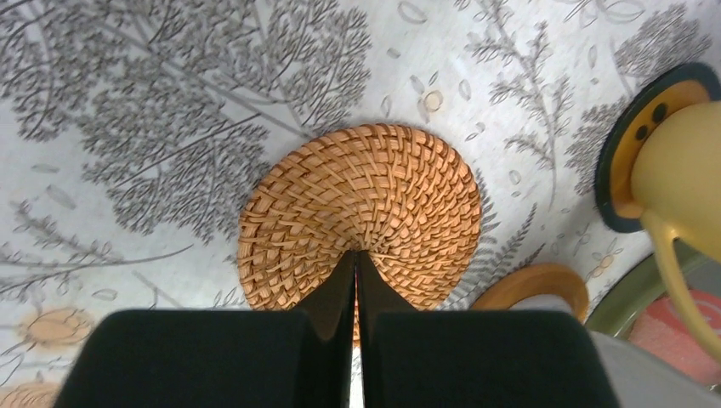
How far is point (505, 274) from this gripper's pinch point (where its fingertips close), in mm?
93

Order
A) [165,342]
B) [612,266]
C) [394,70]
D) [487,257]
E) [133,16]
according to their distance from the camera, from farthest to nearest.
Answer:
[612,266] > [487,257] > [394,70] > [133,16] > [165,342]

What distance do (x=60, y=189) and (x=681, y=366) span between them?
333mm

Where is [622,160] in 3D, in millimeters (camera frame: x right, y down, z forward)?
(133, -24, 185)

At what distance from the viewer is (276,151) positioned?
0.129 meters

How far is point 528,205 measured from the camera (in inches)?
7.06

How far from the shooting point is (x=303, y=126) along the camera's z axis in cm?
12.9

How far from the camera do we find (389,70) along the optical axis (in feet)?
0.427

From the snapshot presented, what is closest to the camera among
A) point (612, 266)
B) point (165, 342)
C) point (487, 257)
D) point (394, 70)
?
point (165, 342)

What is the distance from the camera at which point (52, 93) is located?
0.102 meters

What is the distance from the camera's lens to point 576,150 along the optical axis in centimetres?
17.4

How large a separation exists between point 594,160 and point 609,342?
87 millimetres

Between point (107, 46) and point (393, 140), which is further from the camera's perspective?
point (393, 140)

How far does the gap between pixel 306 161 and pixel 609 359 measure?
147 mm

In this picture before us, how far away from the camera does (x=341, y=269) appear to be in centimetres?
11.9

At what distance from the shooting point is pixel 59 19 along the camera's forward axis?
0.317 ft

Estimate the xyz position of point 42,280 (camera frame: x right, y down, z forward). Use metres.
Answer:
(-0.108, 0.025, 0.122)

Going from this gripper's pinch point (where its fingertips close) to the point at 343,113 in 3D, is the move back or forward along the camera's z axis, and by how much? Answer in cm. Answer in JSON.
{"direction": "back", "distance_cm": 1.8}

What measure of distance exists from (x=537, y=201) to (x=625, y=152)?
53mm

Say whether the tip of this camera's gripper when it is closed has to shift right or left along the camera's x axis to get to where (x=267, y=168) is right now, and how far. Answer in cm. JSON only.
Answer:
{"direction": "left", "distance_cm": 3.2}

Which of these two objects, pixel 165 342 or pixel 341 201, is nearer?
pixel 165 342

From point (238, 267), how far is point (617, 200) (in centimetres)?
19.7

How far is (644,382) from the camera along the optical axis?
0.456 feet

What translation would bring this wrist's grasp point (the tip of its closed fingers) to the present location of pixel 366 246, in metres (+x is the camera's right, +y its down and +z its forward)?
(0.004, -0.003, 0.002)

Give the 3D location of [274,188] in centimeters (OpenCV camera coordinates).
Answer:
(-3.2, -0.7, 13.2)

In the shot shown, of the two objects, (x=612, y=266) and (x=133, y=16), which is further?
(x=612, y=266)

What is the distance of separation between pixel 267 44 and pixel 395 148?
0.057m
